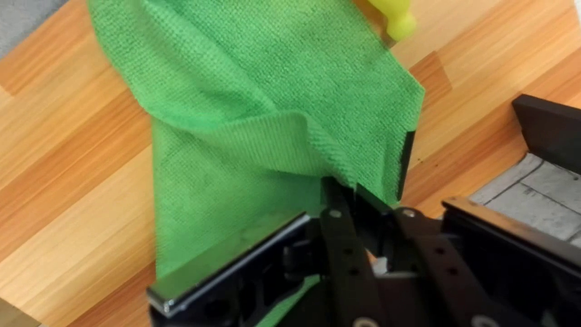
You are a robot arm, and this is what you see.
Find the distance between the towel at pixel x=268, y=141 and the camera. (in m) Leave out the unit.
0.168

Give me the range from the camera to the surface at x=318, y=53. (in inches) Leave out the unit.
7.2

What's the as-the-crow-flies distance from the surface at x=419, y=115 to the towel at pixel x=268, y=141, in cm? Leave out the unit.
10.4

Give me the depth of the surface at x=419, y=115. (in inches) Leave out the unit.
8.3

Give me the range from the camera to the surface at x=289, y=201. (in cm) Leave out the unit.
20.3

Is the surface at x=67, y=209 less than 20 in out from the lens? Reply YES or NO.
YES.

